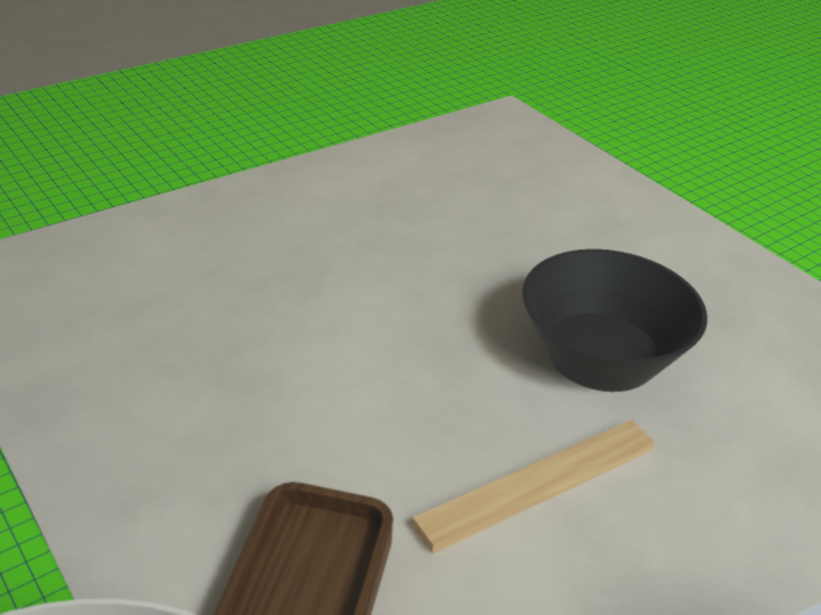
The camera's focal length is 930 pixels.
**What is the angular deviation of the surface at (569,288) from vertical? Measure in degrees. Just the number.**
26

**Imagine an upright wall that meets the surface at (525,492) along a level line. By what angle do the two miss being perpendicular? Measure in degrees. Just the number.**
0

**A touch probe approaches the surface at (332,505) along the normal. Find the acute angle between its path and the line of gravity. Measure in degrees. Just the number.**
89

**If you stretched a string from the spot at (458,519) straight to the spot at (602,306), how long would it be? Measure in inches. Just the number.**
5.8

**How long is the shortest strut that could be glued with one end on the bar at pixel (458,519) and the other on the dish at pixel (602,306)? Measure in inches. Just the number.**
0.7

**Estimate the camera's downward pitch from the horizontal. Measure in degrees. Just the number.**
38

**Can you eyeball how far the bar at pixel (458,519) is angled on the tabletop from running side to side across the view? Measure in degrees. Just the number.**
31

